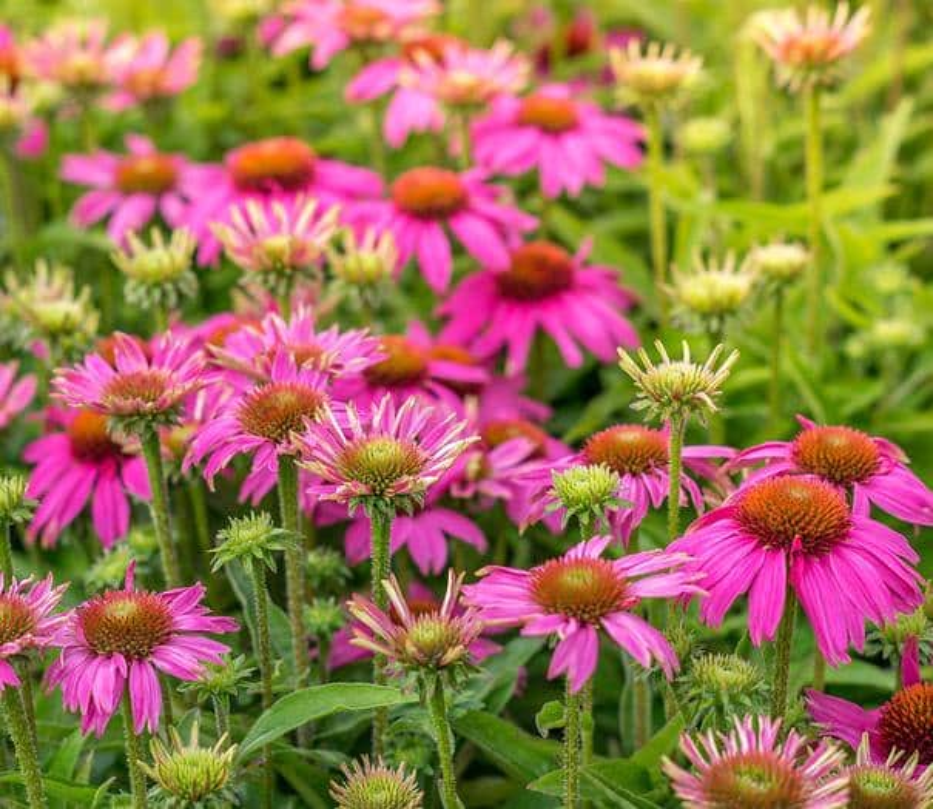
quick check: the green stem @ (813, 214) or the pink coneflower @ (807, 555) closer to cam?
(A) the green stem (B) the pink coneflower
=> B
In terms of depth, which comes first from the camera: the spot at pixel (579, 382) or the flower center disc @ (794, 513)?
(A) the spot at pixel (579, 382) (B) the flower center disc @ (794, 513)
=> B
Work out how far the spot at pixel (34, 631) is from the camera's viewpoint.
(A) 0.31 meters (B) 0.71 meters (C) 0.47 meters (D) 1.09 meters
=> B
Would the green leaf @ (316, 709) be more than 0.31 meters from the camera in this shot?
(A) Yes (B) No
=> A
